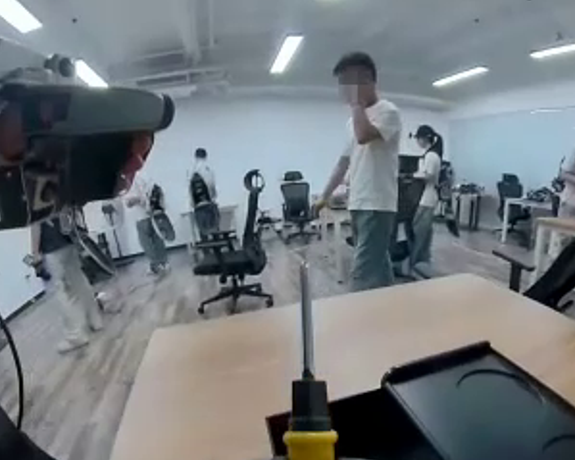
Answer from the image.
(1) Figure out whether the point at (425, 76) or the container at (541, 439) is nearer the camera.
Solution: container at (541, 439)
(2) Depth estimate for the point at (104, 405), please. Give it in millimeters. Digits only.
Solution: 1293
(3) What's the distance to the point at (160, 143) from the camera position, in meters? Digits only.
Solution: 4.926
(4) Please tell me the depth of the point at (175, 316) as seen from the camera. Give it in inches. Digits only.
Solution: 94.8
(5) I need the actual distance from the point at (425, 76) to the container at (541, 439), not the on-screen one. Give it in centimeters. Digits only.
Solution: 682.8
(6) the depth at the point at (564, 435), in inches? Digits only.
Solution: 5.1
